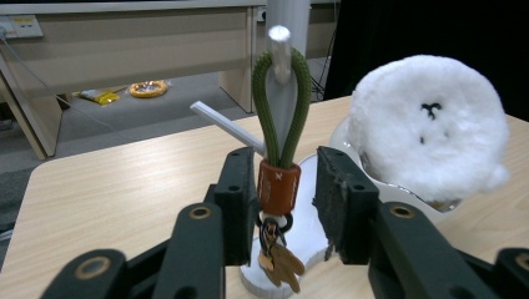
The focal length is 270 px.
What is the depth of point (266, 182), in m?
0.162
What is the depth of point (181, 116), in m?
1.877
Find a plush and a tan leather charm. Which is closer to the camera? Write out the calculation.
Plush: pixel (428, 127), depth ≈ 23.7 cm
Tan leather charm: pixel (278, 183), depth ≈ 15.9 cm
Depths: 15.9 < 23.7
Closer: tan leather charm
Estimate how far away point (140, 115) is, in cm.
186.5
